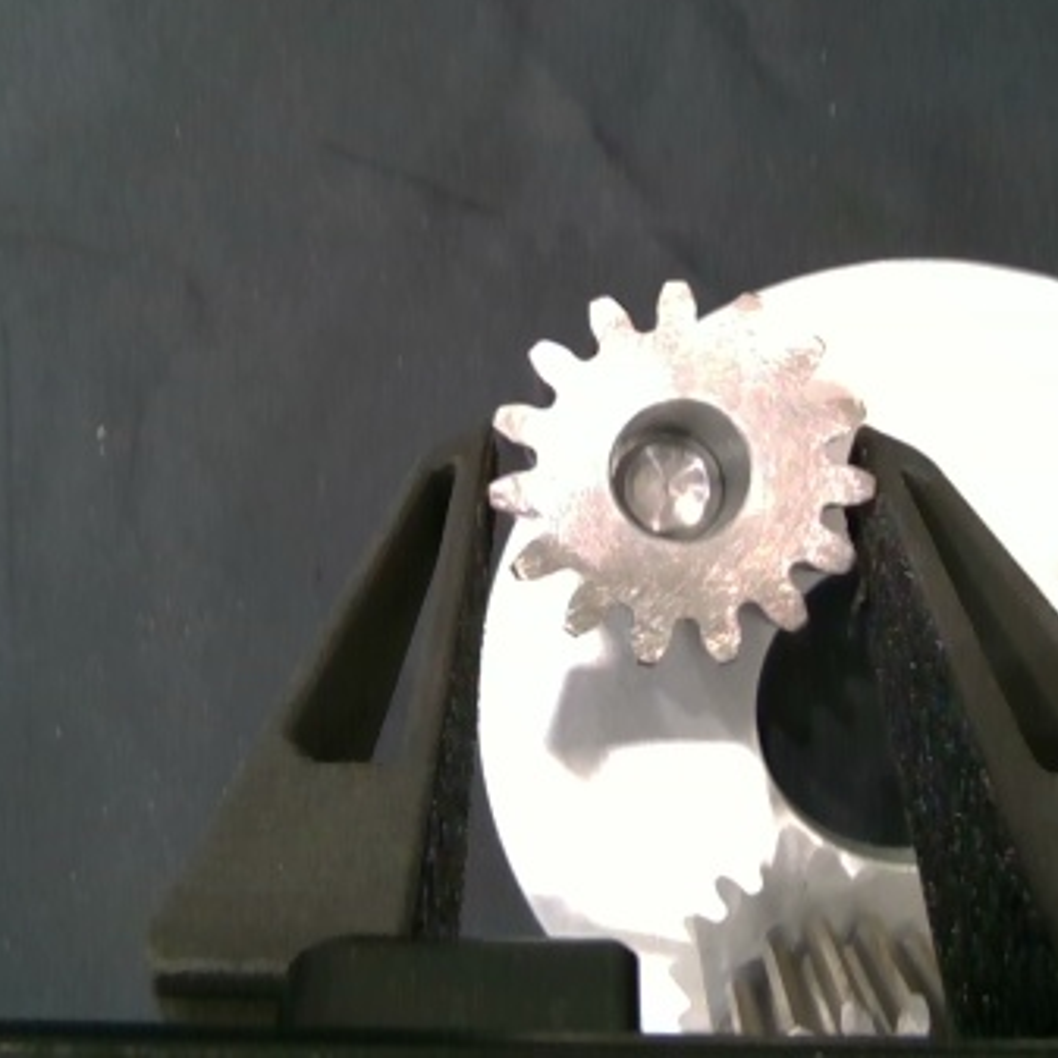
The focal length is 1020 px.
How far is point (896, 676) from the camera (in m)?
0.103
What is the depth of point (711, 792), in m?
0.165
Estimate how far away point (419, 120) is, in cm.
17.0
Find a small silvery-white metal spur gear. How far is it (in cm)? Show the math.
Position in the image: (692, 434)
Endpoints: (519, 472), (861, 472)
Size in the image = 861 - 519 = 342 px
Physical size ~ 3.6 cm
Depth = focal length * physical size / size in the image = 1020 * 3.6 / 342 = 10.7 cm
